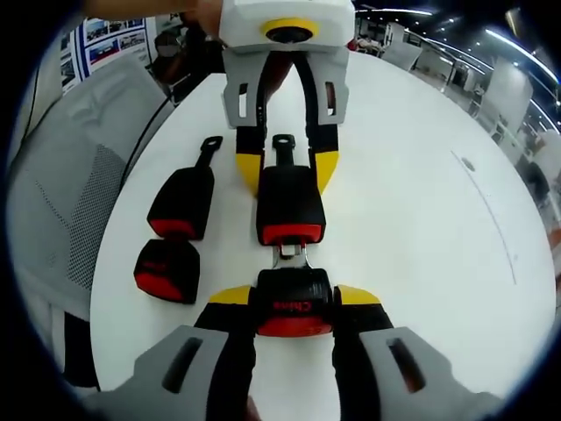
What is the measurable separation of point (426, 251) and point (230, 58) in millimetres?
234

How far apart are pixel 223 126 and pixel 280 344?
290 mm

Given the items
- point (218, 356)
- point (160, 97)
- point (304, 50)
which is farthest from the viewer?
point (160, 97)

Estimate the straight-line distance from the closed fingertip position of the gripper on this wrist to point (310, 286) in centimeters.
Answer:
2.3

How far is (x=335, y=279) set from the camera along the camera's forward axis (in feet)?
0.442

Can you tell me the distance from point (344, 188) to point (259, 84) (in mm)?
131

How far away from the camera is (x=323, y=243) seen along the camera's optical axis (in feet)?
0.502

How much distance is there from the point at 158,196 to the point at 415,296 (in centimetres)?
24.1

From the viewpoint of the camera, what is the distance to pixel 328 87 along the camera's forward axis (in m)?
0.112

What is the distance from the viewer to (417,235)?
0.513 ft

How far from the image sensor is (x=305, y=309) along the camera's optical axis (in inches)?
3.95

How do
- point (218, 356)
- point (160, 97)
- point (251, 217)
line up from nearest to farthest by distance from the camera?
1. point (218, 356)
2. point (251, 217)
3. point (160, 97)

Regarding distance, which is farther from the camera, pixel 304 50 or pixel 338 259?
pixel 338 259

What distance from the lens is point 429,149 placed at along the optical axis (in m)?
0.257

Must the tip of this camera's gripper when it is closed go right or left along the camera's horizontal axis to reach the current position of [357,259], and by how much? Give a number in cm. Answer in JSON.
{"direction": "right", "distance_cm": 5.6}

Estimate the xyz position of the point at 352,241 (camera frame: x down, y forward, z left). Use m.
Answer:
(0.027, 0.154, -0.058)

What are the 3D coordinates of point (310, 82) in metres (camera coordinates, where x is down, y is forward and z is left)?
(-0.091, 0.109, -0.018)

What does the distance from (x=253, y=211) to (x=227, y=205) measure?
2.8 centimetres

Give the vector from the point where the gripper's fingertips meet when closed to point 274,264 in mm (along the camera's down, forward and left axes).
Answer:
(-21, 13, 12)

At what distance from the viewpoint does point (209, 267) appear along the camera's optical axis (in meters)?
0.138

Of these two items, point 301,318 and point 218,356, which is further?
point 301,318

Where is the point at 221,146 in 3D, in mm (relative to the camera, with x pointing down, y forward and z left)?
(-87, 231, 87)

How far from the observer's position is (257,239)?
154 mm

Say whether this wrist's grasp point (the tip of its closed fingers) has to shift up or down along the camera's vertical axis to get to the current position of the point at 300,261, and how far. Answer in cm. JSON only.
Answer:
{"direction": "up", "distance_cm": 2.3}

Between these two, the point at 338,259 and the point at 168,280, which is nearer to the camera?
the point at 168,280

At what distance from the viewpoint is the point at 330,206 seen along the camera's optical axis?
17.6 centimetres

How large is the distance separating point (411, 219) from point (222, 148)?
0.803ft
